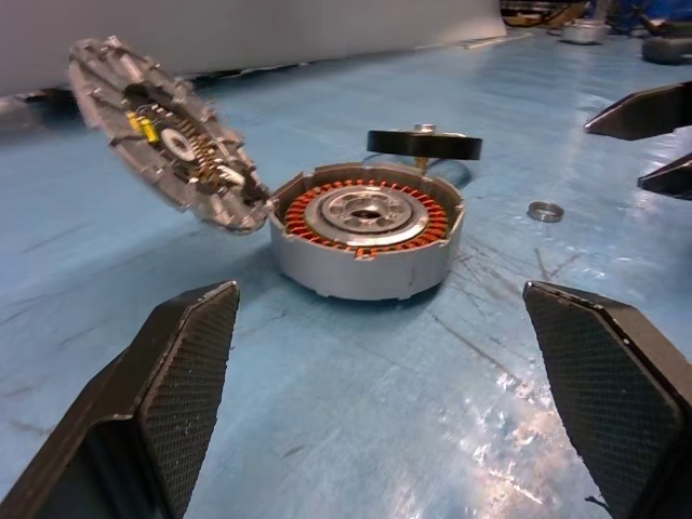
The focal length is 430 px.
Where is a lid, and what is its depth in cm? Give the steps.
Pixel: (167, 134)
Edges: (79, 42), (257, 228)
Apparent size = √((257 - 79)² + (228 - 42)²) = 257 px
Actual size ≈ 9.8 cm
Depth = focal length × actual size / apparent size = 430 × 9.8 / 257 = 16.4 cm
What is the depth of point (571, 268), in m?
0.224
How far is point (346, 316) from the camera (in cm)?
19.0
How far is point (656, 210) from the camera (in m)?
0.283
